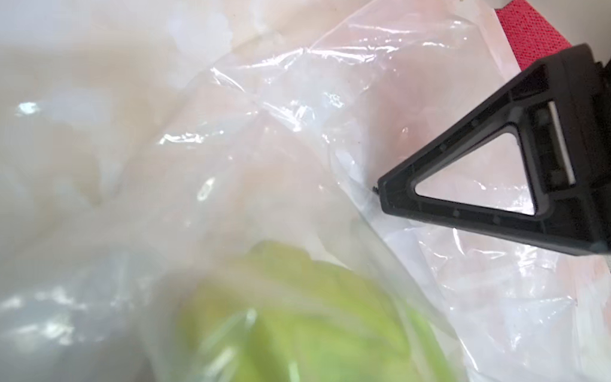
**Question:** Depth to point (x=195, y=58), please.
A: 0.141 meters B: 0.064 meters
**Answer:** A

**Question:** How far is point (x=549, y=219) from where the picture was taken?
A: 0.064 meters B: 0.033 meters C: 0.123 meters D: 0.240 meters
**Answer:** C

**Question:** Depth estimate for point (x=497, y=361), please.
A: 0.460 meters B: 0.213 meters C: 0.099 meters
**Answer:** B

